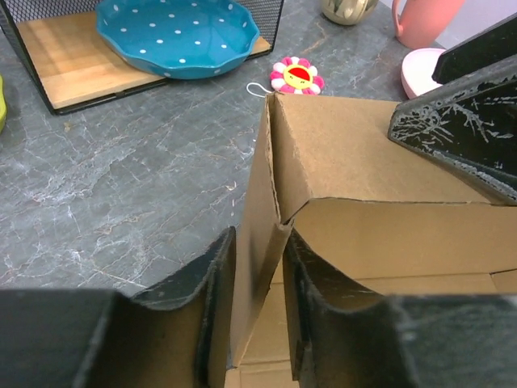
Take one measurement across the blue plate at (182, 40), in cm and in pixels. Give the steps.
Physical size ≈ 17.6 cm
Edge pixels: (104, 39), (256, 39)
Size in pixels = 256 − 104 = 152 px
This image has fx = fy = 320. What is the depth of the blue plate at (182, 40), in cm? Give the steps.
Depth = focal length × physical size ÷ size in pixels = 320 × 17.6 ÷ 152 = 37.1 cm
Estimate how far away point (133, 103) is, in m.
0.352
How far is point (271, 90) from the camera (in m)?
0.410
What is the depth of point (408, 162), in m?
0.105
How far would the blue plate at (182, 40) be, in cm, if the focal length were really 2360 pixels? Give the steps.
Depth = focal length × physical size ÷ size in pixels = 2360 × 17.6 ÷ 152 = 273.3 cm
